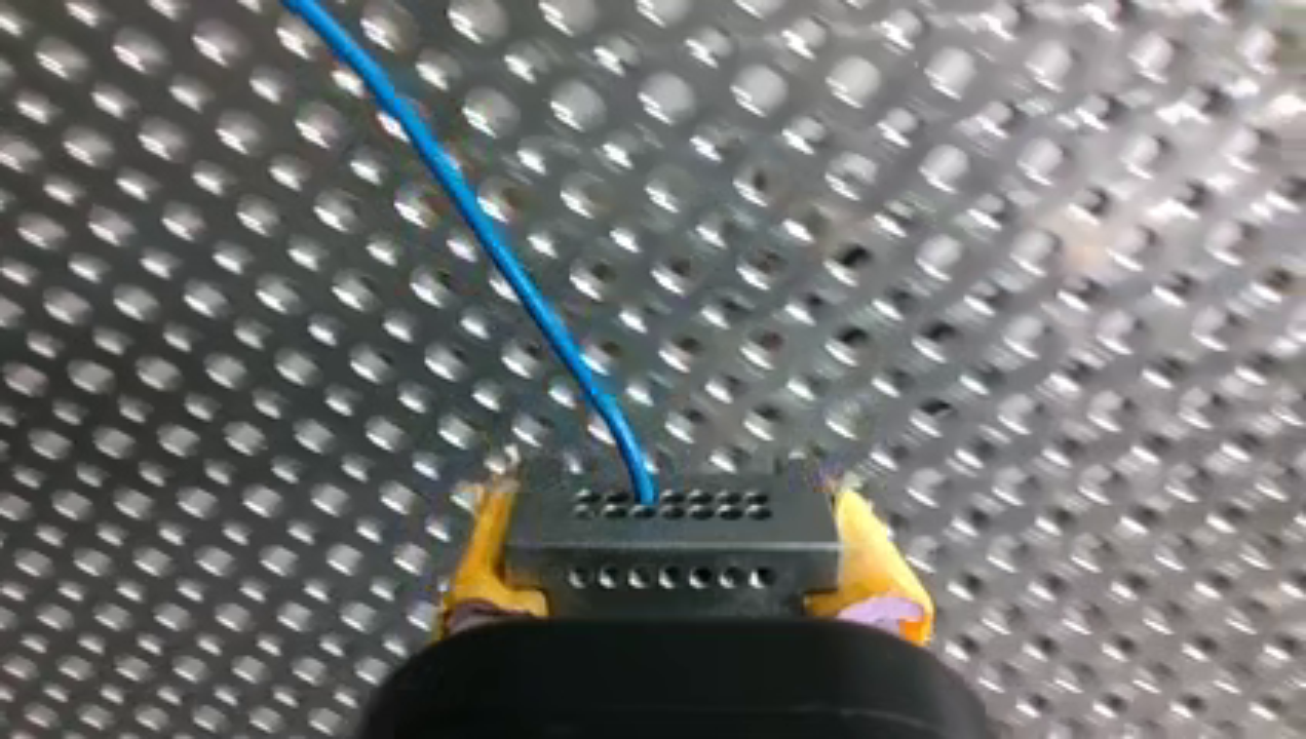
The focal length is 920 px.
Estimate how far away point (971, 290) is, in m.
0.21
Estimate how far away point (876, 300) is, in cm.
21.6
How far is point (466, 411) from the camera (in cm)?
24.1
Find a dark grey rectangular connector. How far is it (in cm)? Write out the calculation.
Pixel: (719, 552)
Endpoints: (506, 538), (836, 538)
Apparent size = 836 − 506 = 330 px
True size ≈ 4.4 cm
Distance from the camera = focal length × true size / apparent size = 920 × 4.4 / 330 = 12.3 cm
